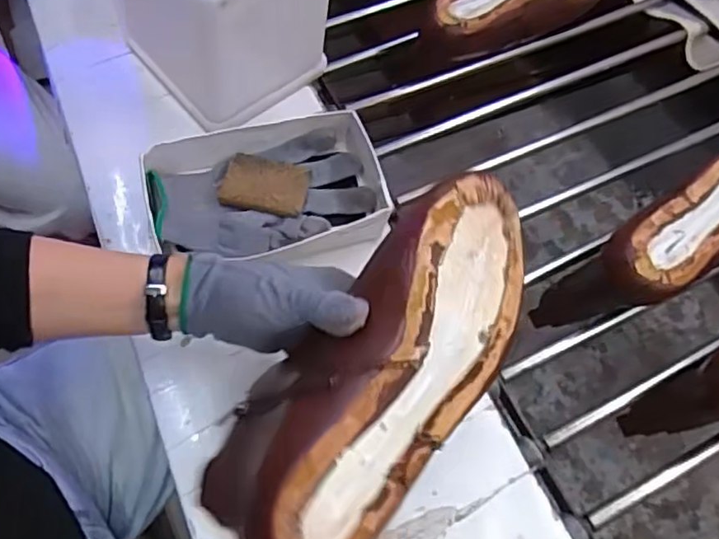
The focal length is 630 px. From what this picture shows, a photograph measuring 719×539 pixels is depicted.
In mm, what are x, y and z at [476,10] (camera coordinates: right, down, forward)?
(122, -276, 655)

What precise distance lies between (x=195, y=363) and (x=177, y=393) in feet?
0.081

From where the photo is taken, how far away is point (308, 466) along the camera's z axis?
0.311 meters

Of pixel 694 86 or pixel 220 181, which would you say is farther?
pixel 694 86

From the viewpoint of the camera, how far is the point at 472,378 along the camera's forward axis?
35.3 centimetres

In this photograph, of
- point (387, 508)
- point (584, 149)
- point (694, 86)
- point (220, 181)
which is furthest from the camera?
point (584, 149)

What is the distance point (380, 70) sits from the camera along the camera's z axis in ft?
2.185

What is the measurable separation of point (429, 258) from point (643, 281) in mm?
267

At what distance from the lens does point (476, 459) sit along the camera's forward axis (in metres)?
0.483

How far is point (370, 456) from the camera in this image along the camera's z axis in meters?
0.324

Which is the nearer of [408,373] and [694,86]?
[408,373]

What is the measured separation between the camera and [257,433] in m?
0.374

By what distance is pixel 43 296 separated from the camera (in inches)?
14.51

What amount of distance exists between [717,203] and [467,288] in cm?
33.7

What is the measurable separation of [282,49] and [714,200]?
39.3cm

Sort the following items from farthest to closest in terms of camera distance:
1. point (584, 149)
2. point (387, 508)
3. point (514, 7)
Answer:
1. point (584, 149)
2. point (514, 7)
3. point (387, 508)

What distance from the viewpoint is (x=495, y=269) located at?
376 mm

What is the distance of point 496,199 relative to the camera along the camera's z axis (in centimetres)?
38.5

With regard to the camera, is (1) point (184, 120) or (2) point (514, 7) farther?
(2) point (514, 7)

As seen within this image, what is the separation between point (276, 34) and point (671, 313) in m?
0.568

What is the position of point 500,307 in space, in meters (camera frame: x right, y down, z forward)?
(0.075, 0.019, 0.370)

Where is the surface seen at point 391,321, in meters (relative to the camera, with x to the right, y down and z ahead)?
(0.014, 0.025, 0.337)

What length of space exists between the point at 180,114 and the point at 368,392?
357 mm
